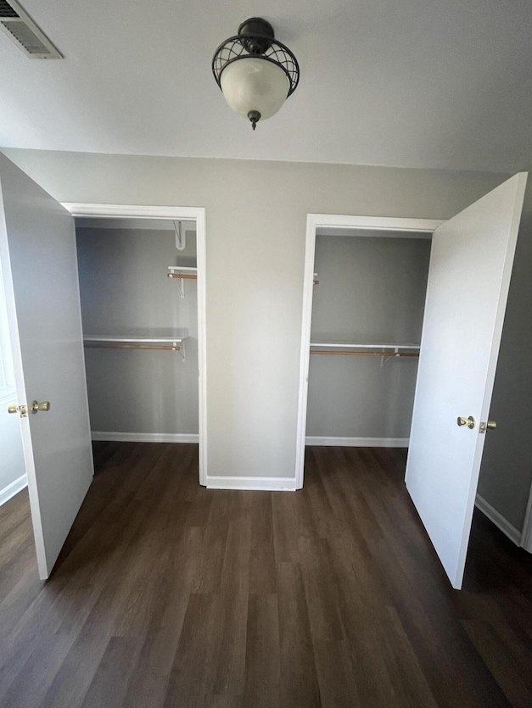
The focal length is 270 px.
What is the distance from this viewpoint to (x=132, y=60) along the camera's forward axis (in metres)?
1.10

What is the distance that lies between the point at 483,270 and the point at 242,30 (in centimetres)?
142

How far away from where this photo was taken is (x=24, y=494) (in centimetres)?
201

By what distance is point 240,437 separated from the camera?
2067 millimetres

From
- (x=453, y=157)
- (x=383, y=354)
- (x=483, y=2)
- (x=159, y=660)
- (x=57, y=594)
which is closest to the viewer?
(x=483, y=2)

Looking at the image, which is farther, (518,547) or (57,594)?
(518,547)

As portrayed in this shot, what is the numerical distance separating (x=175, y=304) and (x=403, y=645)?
2788 millimetres

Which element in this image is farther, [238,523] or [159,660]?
[238,523]

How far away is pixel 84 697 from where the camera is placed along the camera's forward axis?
0.97 meters

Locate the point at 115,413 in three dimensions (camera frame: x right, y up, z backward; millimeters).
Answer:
(-1597, -633, -2817)

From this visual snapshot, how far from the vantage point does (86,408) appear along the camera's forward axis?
2.06 metres

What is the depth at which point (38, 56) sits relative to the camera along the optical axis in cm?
109

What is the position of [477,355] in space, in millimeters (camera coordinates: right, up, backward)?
(1048, -9, -1329)

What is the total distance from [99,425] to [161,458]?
859 millimetres

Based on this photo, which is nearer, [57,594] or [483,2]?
[483,2]

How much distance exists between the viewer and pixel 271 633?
1.19 m

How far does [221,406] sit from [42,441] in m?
1.05

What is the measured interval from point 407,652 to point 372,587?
0.91 ft

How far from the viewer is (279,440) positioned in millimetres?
2082

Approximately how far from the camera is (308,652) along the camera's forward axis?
1131 mm

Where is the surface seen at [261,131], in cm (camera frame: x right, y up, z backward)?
(-2, 122, -148)

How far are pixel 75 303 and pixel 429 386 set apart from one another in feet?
8.27

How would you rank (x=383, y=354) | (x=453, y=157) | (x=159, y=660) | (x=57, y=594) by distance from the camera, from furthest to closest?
(x=383, y=354), (x=453, y=157), (x=57, y=594), (x=159, y=660)
